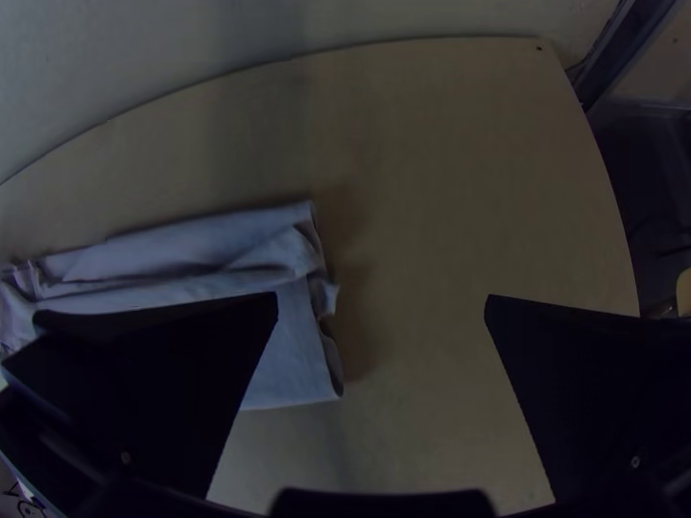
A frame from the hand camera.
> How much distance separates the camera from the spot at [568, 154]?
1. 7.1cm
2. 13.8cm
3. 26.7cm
3. 26.7cm
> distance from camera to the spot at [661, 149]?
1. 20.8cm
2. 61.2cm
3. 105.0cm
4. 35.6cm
3. 105.0cm
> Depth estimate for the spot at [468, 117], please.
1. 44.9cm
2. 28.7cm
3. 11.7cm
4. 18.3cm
2. 28.7cm
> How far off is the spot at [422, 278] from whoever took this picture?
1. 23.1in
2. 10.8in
2. 10.8in
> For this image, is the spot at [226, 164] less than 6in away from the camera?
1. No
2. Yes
1. No
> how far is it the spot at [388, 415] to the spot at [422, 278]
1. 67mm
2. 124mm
2. 124mm
